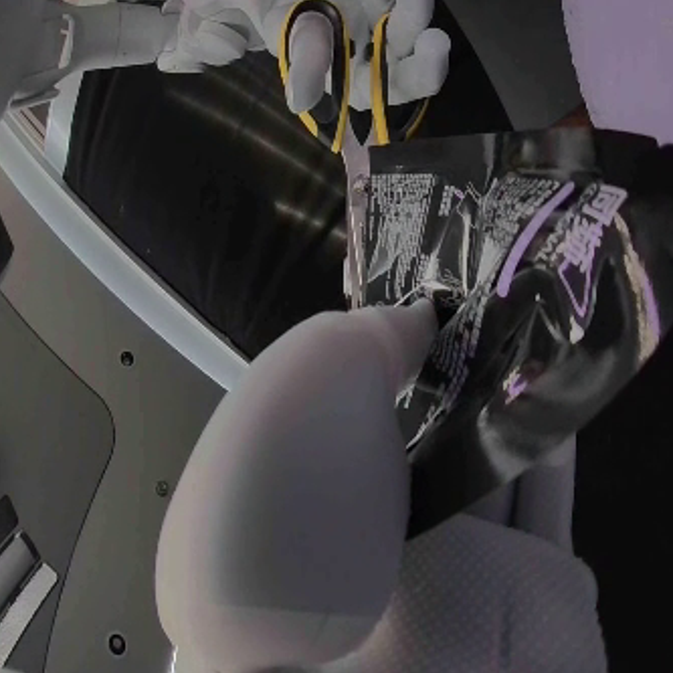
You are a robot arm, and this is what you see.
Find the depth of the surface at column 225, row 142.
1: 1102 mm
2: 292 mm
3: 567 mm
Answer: 1
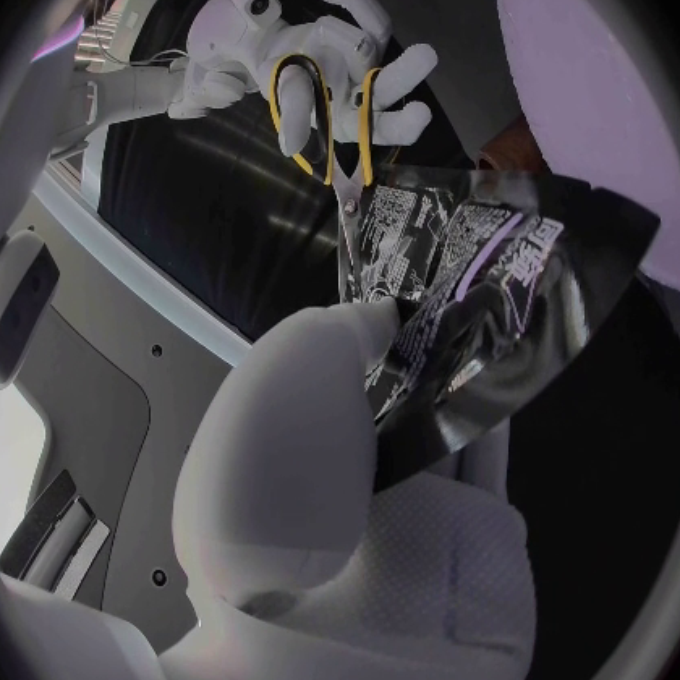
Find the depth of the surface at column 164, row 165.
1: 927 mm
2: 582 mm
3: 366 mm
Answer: 1
